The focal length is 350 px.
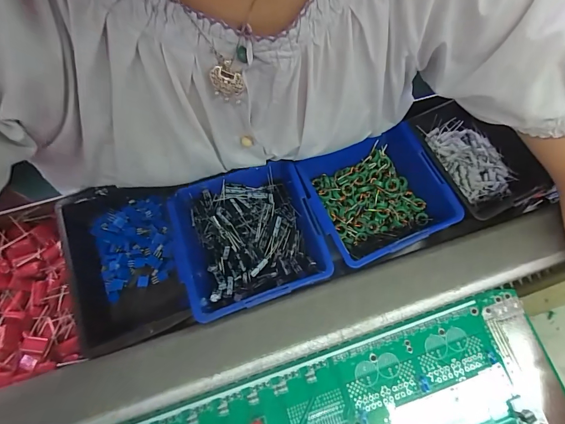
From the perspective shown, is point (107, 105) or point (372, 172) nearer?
point (107, 105)

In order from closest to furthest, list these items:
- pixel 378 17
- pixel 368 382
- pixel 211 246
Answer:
pixel 378 17 < pixel 368 382 < pixel 211 246

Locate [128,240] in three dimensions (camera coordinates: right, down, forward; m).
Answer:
(-0.147, 0.028, 0.354)

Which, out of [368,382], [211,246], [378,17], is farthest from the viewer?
[211,246]

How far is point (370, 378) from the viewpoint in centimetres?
26.8

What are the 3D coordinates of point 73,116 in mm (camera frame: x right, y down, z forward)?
(-125, -57, 226)

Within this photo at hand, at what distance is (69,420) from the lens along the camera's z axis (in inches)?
10.65

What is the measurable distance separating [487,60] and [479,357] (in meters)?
0.225

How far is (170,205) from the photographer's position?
0.317m

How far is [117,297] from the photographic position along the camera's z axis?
13.62 inches

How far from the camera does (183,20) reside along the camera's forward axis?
0.660 feet

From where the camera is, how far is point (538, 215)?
297mm

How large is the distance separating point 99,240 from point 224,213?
0.130 meters

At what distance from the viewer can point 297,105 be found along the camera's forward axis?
0.256m

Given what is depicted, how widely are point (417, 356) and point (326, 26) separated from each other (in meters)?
0.253

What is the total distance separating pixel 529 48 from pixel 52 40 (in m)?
0.265

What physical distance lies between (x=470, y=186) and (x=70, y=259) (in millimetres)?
385

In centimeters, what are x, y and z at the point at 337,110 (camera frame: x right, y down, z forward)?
(4.4, -8.0, 27.2)

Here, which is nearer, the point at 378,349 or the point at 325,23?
the point at 325,23

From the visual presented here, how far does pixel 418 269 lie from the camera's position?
0.284 m

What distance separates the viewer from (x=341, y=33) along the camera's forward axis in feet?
0.722

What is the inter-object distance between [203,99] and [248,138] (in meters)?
0.050

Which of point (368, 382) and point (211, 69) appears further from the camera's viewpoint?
point (368, 382)
